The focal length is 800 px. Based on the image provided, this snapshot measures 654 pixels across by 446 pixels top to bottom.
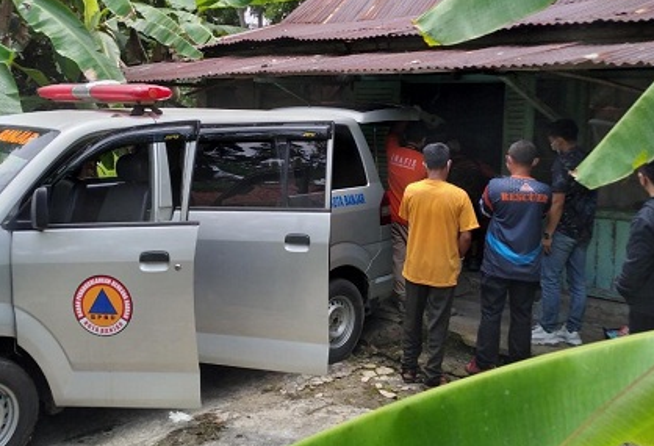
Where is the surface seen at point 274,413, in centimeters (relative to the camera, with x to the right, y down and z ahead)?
(-34, 123, 515)

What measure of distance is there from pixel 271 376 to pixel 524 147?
2.41 m

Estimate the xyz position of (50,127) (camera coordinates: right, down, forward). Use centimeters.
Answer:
(-159, -55, 453)

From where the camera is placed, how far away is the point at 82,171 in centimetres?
483

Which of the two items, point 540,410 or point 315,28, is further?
point 315,28

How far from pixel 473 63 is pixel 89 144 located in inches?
108

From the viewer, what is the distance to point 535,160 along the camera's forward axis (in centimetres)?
551

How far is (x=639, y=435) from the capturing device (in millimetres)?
1259

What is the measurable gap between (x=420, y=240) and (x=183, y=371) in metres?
1.89

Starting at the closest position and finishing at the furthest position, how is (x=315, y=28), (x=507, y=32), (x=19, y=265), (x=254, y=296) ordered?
(x=19, y=265) → (x=254, y=296) → (x=507, y=32) → (x=315, y=28)

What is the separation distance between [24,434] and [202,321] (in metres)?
1.30

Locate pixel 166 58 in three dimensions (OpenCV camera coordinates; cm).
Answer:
(-212, -218, 1049)

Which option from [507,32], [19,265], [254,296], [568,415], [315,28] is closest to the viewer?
[568,415]

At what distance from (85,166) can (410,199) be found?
2.18 metres

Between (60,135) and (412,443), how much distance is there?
357 cm

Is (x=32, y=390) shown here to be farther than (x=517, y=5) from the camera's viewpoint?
Yes

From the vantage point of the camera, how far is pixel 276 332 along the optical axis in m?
5.09

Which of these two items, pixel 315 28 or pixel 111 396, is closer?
pixel 111 396

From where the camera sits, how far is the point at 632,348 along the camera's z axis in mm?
1388

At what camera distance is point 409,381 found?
19.0ft

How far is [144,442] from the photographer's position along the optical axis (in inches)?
183

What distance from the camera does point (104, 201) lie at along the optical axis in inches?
190

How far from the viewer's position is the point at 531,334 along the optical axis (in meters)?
5.87
